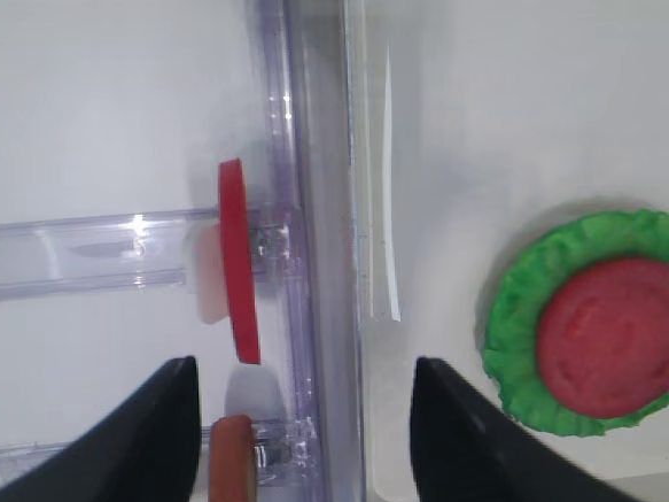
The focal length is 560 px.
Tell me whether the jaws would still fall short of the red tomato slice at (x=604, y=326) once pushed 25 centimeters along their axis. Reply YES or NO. NO
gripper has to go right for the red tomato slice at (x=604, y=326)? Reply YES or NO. YES
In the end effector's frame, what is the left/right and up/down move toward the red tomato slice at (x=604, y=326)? right 14.0 centimeters; down 5.9 centimeters
